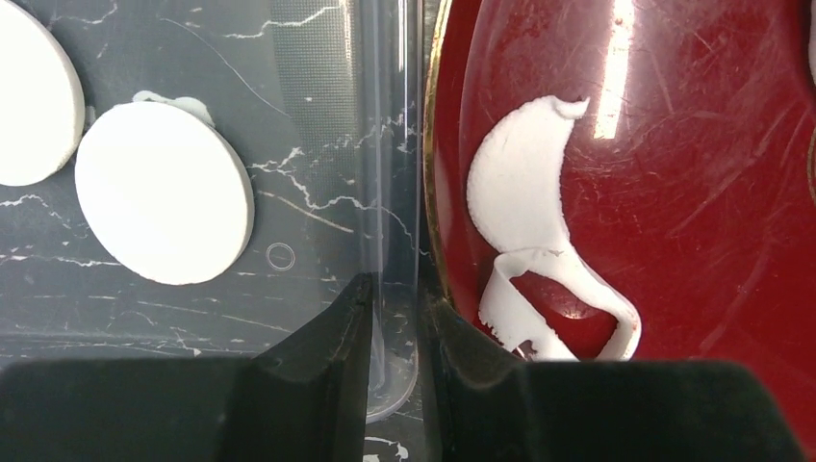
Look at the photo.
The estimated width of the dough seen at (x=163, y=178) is 6.3 centimetres.
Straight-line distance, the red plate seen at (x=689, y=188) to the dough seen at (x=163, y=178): 17.1 centimetres.
